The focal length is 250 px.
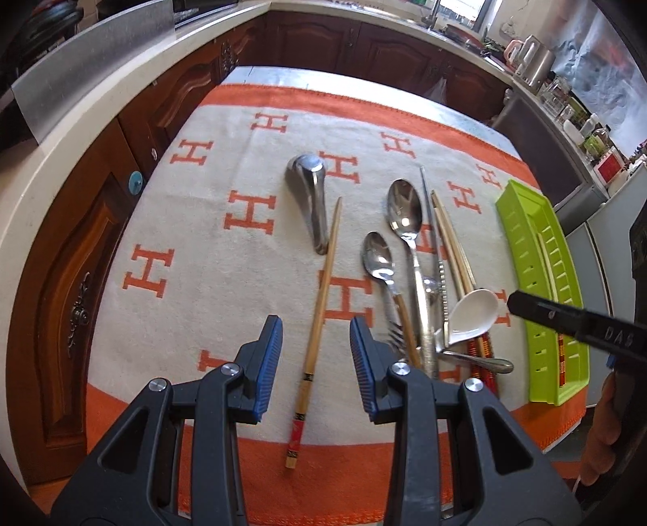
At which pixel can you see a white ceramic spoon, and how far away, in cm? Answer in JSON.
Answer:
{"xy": [471, 314], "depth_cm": 19.4}

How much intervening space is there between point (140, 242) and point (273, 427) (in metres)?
0.198

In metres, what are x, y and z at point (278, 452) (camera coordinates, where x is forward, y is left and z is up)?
(0.137, 0.028, -0.144)

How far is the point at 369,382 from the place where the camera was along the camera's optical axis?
0.075m

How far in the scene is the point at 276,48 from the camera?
73.2 cm

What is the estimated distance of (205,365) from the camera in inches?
6.27

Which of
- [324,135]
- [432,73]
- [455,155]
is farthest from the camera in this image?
[432,73]

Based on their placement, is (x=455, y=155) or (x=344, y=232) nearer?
(x=344, y=232)

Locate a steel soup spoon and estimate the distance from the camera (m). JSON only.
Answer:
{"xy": [309, 198], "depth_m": 0.222}

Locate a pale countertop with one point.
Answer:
(73,134)

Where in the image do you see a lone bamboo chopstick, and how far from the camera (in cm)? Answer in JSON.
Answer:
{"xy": [320, 300], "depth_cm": 19.5}

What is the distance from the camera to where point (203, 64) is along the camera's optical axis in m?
0.376

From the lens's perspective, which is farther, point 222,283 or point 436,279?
point 436,279

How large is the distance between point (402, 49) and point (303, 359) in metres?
1.085

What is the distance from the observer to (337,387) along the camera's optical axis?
167 mm

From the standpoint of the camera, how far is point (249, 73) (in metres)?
0.372

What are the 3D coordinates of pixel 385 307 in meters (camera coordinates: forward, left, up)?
(0.202, -0.058, -0.045)

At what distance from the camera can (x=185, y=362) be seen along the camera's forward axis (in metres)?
0.157

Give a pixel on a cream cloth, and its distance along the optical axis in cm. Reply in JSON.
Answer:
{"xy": [227, 283], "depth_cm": 19.1}

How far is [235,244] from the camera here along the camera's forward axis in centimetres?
20.7

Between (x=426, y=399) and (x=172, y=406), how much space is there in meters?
0.082

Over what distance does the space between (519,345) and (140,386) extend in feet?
1.234
